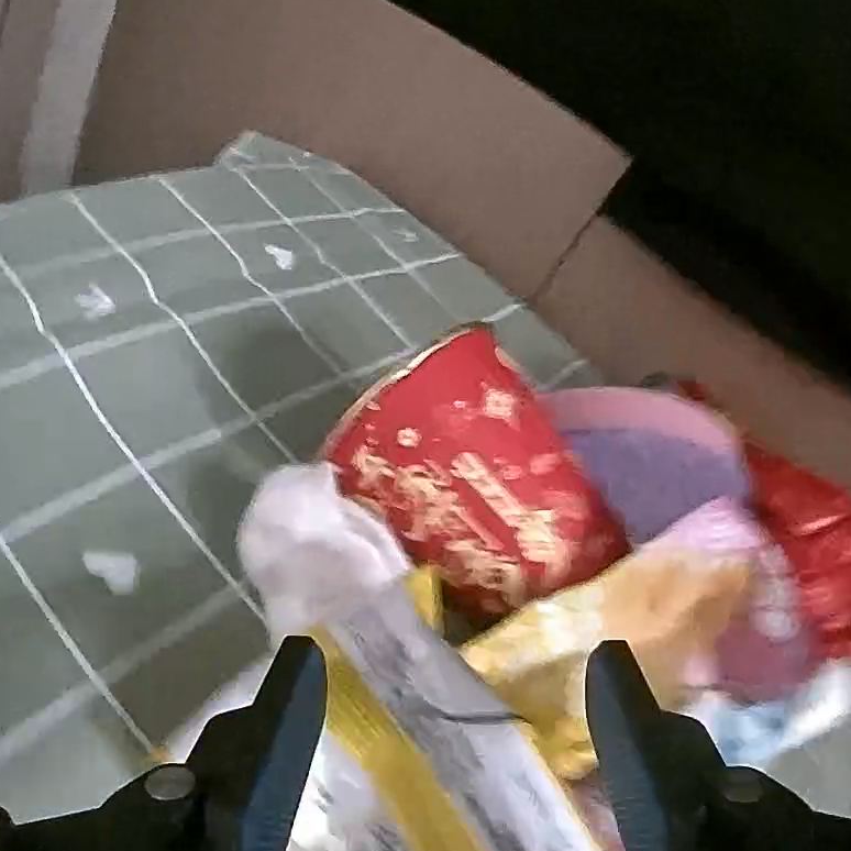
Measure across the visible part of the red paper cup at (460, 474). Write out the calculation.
True span ≈ 7.1 cm
Edges: (391, 374), (543, 595)
Span in the image = √((543 - 391)² + (595 - 374)²) = 268 px
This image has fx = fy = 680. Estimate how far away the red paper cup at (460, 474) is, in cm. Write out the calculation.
Depth = focal length × true span / span in the image = 680 × 7.1 / 268 = 18.0 cm
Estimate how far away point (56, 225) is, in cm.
22.1
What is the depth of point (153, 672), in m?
0.15
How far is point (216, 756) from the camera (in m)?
0.08
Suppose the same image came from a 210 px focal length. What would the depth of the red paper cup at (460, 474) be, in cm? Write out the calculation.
Depth = focal length × true span / span in the image = 210 × 7.1 / 268 = 5.6 cm
